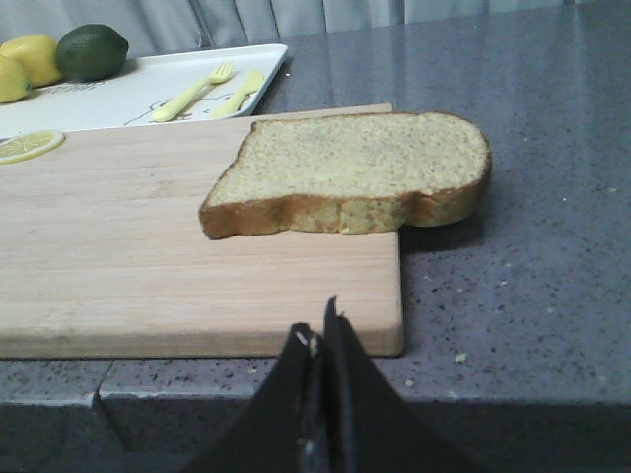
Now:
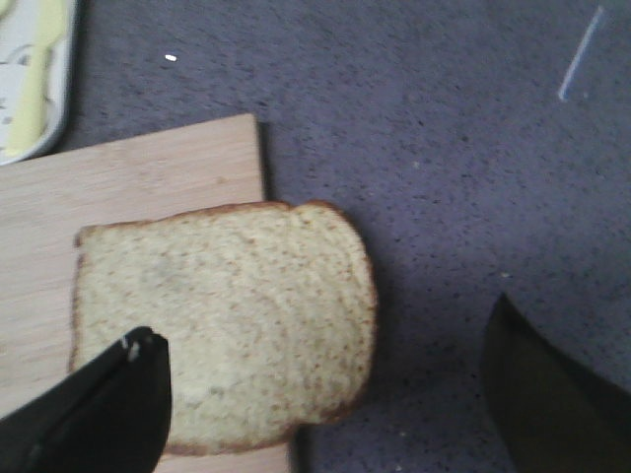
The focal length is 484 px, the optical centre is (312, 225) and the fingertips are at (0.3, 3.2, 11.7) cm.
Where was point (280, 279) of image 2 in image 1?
[406, 138]
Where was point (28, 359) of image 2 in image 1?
[189, 187]
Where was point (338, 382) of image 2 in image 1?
[450, 179]
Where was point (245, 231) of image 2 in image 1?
[381, 121]
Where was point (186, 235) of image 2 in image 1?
[335, 123]
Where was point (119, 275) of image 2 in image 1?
[280, 136]
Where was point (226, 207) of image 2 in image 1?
[368, 113]
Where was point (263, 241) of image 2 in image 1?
[395, 125]
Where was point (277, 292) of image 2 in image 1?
[403, 143]
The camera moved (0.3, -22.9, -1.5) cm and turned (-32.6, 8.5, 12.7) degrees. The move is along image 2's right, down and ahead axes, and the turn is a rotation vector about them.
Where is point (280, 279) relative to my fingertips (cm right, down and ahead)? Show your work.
Match in image 1: (406, 138)
Lens distortion: small
Without the rotation = (406, 138) rotated by (32.6, -8.5, -12.7) degrees = (285, -235)
Disparity in y = -235 - 279 = -514 px
Pixels from centre = -235 - 225 = -460 px
Depth = (focal length · move down - pixels from centre · move ahead) / disparity = (484 · (-22.9) - (-460) · (-1.5)) / (-514) = (-11083.6 - 690) / (-514) = -11773.6 / (-514) = 22.9 cm
Right of the camera = (x - centre x) · depth / focal length = (280 - 312) · 22.9 / 484 = -1.5 cm
Down from the camera = (y - centre y) · depth / focal length = (279 - 225) · 22.9 / 484 = 2.6 cm
Offset = (right, down, depth) - fingertips = (-1.5, 2.6, 22.9) - (0.3, 3.2, 11.7) = (-1.8, -0.6, 11.2) cm
Between the fingers? no
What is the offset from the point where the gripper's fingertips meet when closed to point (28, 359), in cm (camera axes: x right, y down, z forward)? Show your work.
Match in image 1: (189, 187)
Lens distortion: small
Without the rotation = (189, 187) rotated by (32.6, -8.5, -12.7) degrees = (24, -100)
Disparity in y = -100 - 359 = -459 px
Pixels from centre = -100 - 225 = -325 px
Depth = (focal length · move down - pixels from centre · move ahead) / disparity = (484 · (-22.9) - (-325) · (-1.5)) / (-459) = (-11083.6 - 487.5) / (-459) = -11571.1 / (-459) = 25.2 cm
Right of the camera ≈ -14.6 cm
Down from the camera ≈ 6.9 cm
Offset = (right, down, depth) - fingertips = (-14.6, 6.9, 25.2) - (0.3, 3.2, 11.7) = (-14.9, 3.7, 13.5) cm
Between the fingers? no
